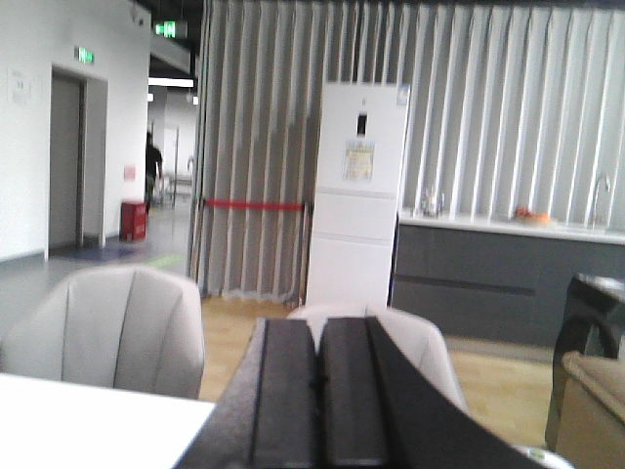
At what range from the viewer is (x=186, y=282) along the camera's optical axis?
1.277m

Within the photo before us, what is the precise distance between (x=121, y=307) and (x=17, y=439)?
501mm

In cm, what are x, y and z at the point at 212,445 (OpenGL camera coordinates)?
(-1.5, -3.4, -7.4)

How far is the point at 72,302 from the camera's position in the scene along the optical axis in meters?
1.227

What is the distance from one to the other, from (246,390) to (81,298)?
4.236 feet

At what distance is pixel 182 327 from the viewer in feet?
3.858

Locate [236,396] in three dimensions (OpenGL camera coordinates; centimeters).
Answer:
(-1.3, -3.1, -8.6)

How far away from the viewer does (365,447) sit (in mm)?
77

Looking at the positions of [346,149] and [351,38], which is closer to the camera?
[346,149]

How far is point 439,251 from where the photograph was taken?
324.1 centimetres

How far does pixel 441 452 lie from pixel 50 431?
914 millimetres

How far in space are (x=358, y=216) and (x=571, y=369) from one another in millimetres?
1784

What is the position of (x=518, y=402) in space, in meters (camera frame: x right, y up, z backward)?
(1.142, -0.978, -2.655)

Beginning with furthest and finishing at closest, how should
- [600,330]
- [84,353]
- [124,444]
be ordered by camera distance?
[600,330]
[84,353]
[124,444]

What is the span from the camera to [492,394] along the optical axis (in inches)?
106.84

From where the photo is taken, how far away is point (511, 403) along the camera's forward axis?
2.636 metres

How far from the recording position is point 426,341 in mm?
1040

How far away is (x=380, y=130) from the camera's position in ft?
10.219

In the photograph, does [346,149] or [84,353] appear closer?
[84,353]

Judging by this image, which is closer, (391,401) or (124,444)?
(391,401)

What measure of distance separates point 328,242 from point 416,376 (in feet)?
10.428

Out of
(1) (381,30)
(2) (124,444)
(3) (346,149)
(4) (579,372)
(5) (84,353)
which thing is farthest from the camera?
(1) (381,30)

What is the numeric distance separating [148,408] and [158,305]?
0.369m
